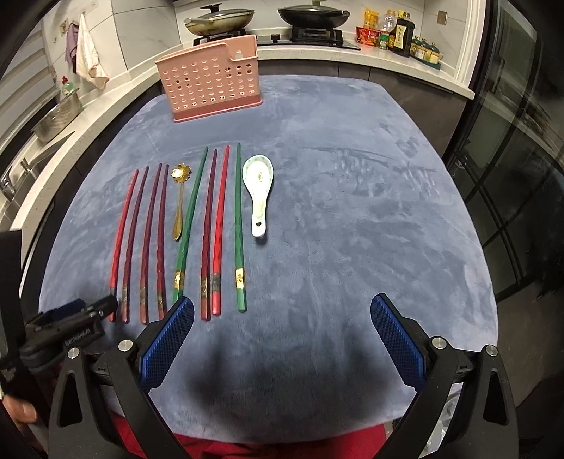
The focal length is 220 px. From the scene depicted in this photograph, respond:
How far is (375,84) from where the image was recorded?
0.462 meters

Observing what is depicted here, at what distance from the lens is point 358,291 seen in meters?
0.189

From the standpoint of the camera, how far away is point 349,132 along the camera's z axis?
0.319 metres

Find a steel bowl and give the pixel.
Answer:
(56, 119)

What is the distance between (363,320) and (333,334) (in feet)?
0.100

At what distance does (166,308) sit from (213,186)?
0.157m

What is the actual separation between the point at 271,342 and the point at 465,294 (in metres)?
0.215

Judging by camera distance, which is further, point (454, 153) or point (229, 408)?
point (454, 153)

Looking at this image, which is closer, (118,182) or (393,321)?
(393,321)

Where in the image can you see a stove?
(275, 39)

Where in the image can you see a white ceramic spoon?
(259,190)

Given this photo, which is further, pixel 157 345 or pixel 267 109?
pixel 267 109

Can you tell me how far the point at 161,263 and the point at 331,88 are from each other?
502 mm

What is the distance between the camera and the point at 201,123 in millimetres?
351

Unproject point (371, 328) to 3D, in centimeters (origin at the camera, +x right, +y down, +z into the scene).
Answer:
(7.7, 8.0, 17.0)

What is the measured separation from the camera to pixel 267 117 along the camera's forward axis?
34.7 centimetres

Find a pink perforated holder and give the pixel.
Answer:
[211, 88]

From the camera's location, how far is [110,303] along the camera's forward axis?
0.548 ft

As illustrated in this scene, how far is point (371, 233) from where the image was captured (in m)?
0.220

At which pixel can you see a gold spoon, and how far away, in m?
(179, 204), 0.250 m

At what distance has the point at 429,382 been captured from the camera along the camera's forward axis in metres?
0.046

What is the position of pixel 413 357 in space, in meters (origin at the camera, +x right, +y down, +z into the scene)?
(0.049, 0.046, 0.063)
